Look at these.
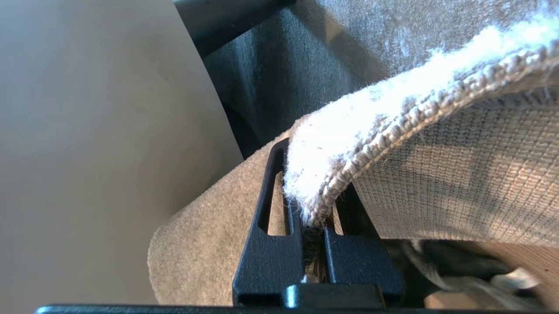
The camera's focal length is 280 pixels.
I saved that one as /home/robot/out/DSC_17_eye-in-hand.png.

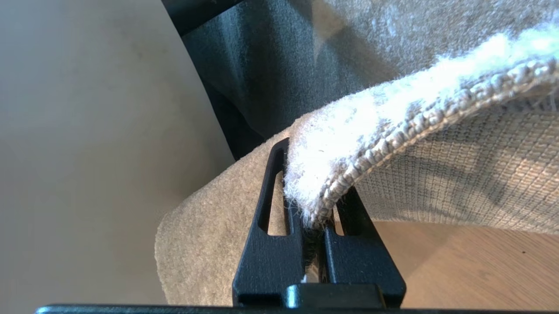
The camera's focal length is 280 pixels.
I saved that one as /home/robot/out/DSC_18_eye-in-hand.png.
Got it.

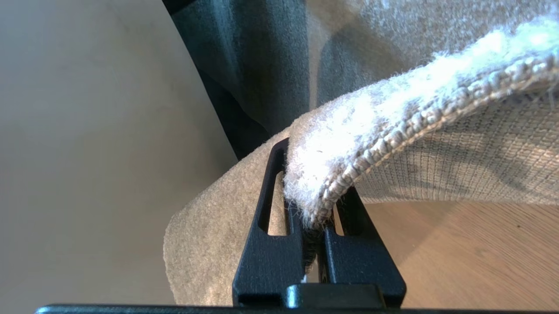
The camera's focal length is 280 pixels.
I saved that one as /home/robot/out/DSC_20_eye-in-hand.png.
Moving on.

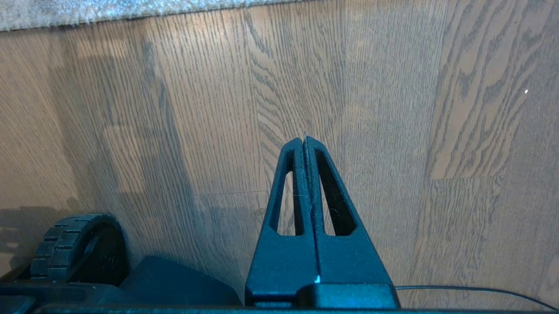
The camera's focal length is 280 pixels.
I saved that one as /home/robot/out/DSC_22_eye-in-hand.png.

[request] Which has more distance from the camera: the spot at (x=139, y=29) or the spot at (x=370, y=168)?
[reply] the spot at (x=370, y=168)
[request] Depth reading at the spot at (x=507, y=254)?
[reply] approximately 19.7 in
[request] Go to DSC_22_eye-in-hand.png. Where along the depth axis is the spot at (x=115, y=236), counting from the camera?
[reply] approximately 18.6 in
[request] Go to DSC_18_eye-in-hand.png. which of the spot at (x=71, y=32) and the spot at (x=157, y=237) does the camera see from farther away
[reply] the spot at (x=157, y=237)
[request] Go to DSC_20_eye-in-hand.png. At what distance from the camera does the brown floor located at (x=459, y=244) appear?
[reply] approximately 11.3 in
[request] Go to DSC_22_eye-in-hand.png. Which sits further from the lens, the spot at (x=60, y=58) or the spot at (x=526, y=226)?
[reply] the spot at (x=526, y=226)
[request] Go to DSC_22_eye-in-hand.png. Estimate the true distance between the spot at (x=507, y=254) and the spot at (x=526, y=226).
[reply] approximately 2.4 in
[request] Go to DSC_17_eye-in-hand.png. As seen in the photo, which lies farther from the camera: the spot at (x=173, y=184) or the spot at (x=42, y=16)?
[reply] the spot at (x=173, y=184)
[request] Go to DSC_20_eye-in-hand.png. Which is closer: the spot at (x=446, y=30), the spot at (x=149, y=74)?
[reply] the spot at (x=446, y=30)
